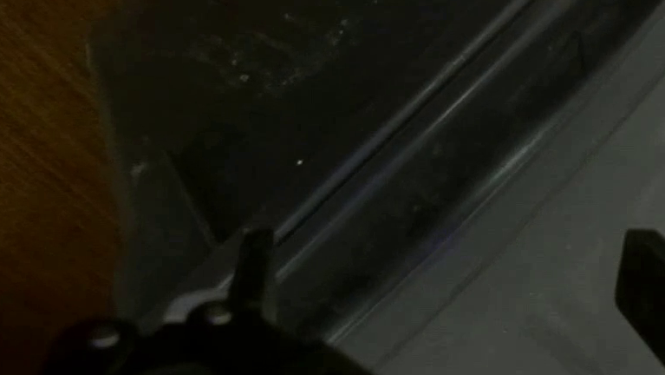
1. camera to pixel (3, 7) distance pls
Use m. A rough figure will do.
0.98
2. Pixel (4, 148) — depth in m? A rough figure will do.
1.06
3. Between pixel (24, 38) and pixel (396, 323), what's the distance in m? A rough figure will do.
0.92
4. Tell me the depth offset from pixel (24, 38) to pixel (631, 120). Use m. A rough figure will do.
-0.66
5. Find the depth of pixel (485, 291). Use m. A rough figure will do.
0.35
